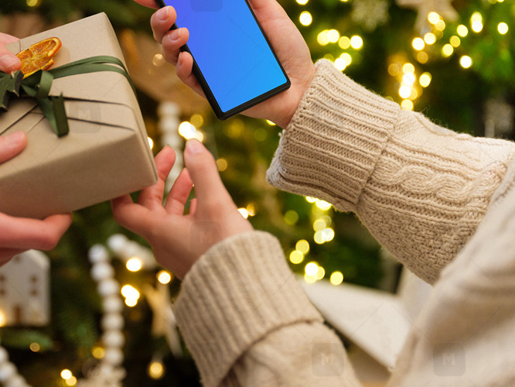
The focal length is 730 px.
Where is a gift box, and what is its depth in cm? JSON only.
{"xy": [90, 125], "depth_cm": 48.3}
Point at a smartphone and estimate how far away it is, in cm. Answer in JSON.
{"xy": [209, 14], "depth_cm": 56.8}
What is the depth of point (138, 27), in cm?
83.7
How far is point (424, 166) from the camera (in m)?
0.557
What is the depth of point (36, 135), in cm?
48.7
